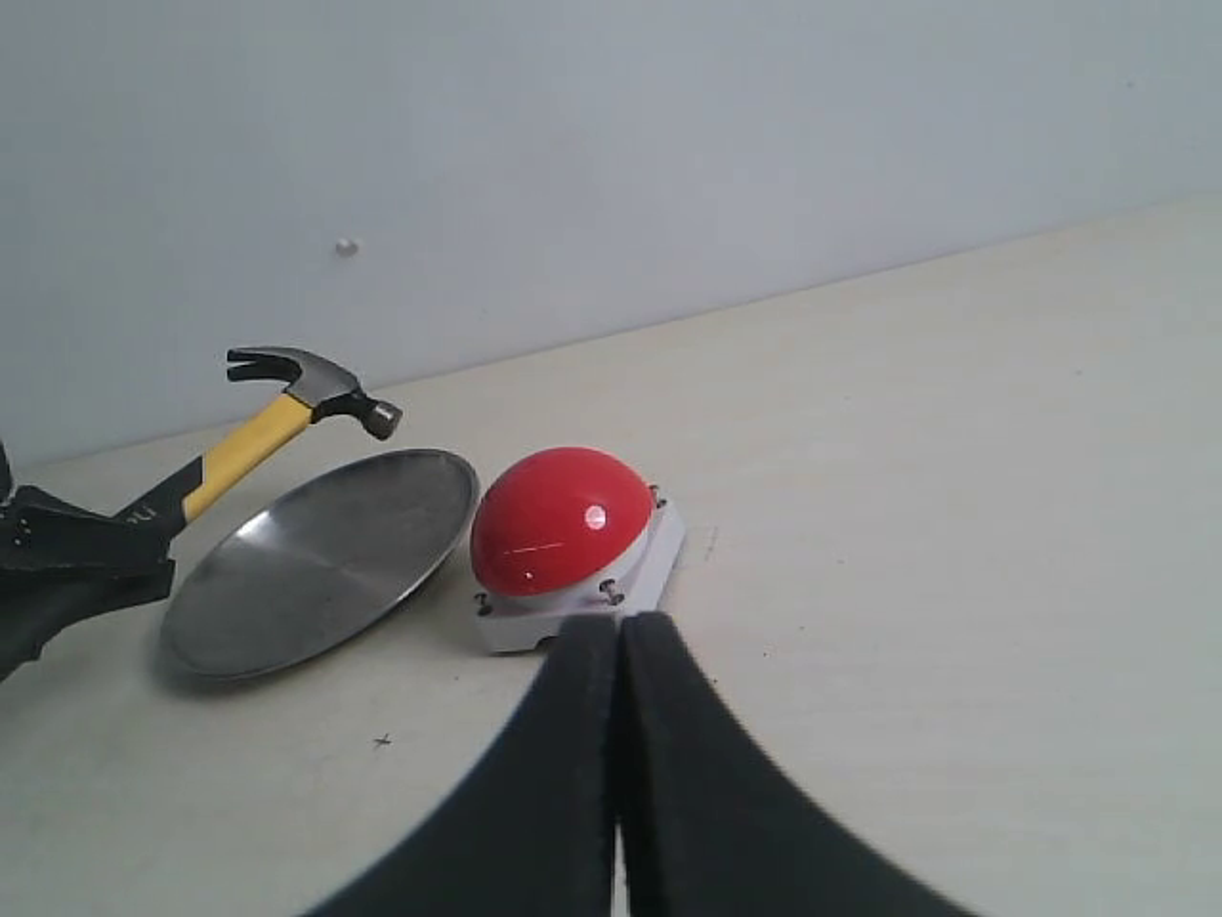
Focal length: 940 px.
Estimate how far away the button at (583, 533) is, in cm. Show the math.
Physical size ≈ 10.4 cm
Opposite edges: (473, 572), (673, 503)
Apparent size = √((673 − 473)² + (572 − 503)²) = 212 px
Distance from the camera = focal length × physical size ÷ apparent size = 940 × 10.4 ÷ 212 = 46.1 cm
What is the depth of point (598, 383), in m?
0.679
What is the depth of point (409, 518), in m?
0.616
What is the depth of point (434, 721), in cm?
43.5
